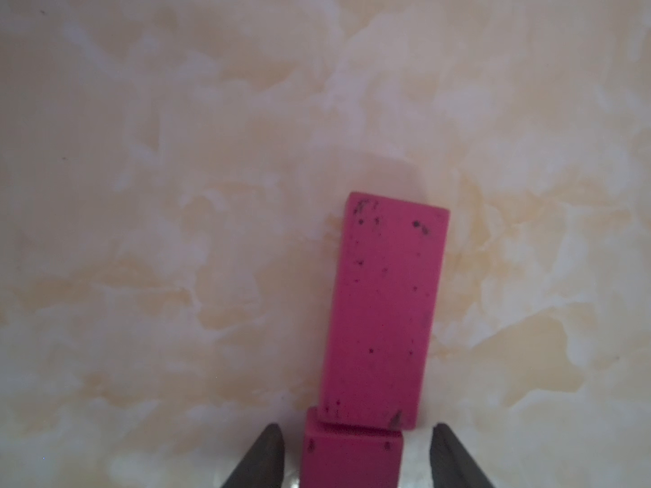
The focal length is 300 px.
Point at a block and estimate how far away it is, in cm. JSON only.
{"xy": [392, 241], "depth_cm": 8.0}
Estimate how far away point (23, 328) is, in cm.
8.6
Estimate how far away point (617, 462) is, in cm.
11.0
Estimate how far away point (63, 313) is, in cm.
8.7
